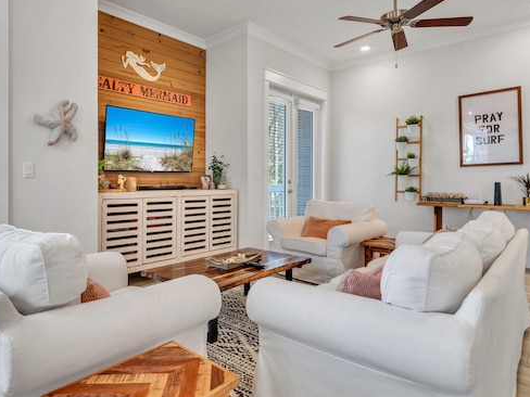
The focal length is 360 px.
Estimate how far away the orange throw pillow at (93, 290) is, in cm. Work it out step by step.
Edge pixels: (81, 294), (109, 294)
Real size: about 11.4 cm
Apparent size = 109 - 81 = 28 px
Depth = focal length * real size / apparent size = 360 * 11.4 / 28 = 146.6 cm
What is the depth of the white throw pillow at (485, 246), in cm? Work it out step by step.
Edge pixels: (469, 221), (494, 261)
Real size: about 21.9 cm
Apparent size = sqrt((494 - 469)^2 + (261 - 221)^2) = 47 px
Depth = focal length * real size / apparent size = 360 * 21.9 / 47 = 167.7 cm
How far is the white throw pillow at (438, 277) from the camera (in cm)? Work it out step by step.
Edge pixels: (381, 274), (482, 274)
Real size: about 34.6 cm
Apparent size = 482 - 381 = 101 px
Depth = focal length * real size / apparent size = 360 * 34.6 / 101 = 123.3 cm
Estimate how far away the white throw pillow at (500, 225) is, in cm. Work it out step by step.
Edge pixels: (482, 211), (514, 235)
Real size: about 24.0 cm
Apparent size = sqrt((514 - 482)^2 + (235 - 211)^2) = 40 px
Depth = focal length * real size / apparent size = 360 * 24.0 / 40 = 216.0 cm
